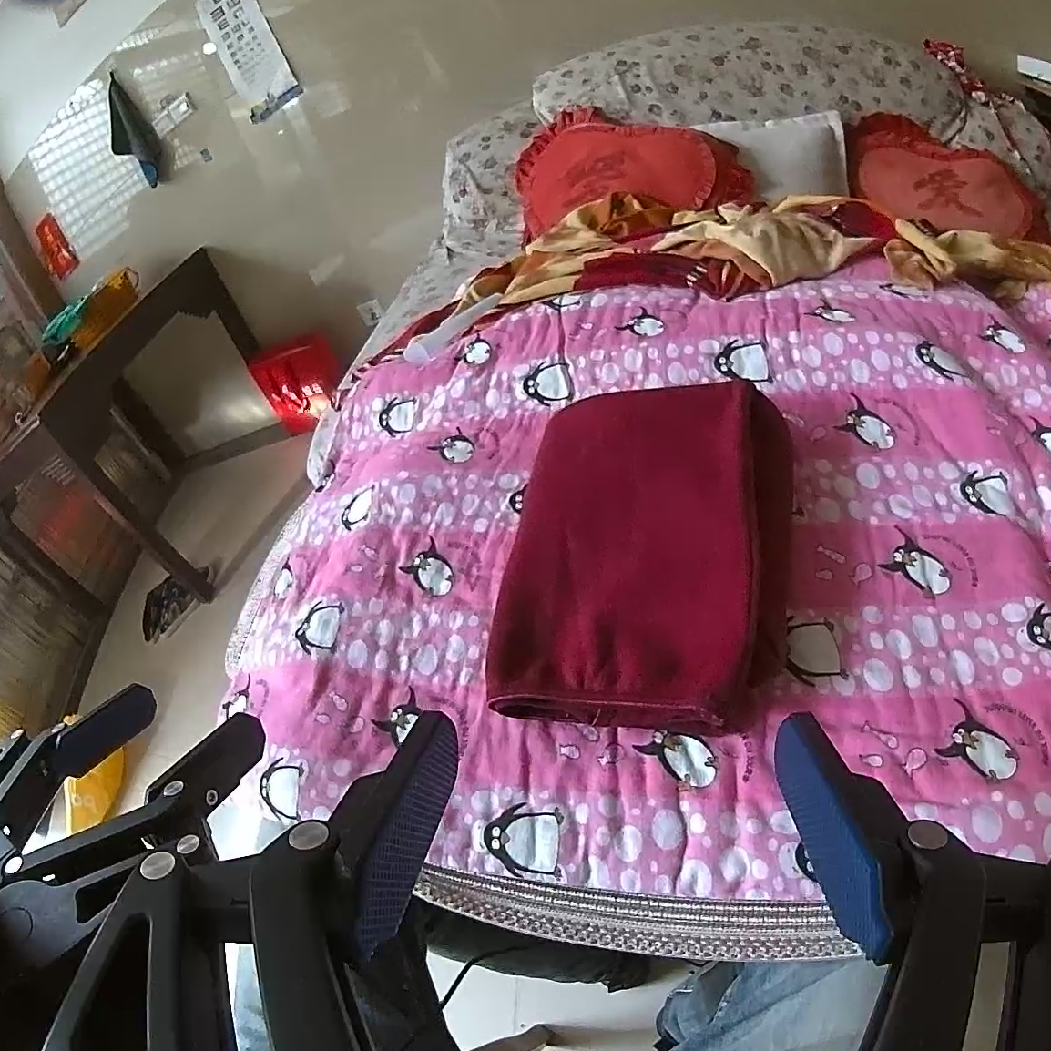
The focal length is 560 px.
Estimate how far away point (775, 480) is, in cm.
38.7
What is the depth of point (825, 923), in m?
0.256
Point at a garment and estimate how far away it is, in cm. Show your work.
Position in the image: (641, 570)
Opposite edges: (514, 540), (789, 563)
Span in the image = √((789 − 514)² + (563 − 540)²) = 276 px
Actual span ≈ 19.6 cm
Distance from the camera = focal length × actual span / span in the image = 560 × 19.6 / 276 = 39.8 cm
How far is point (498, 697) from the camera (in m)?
0.351
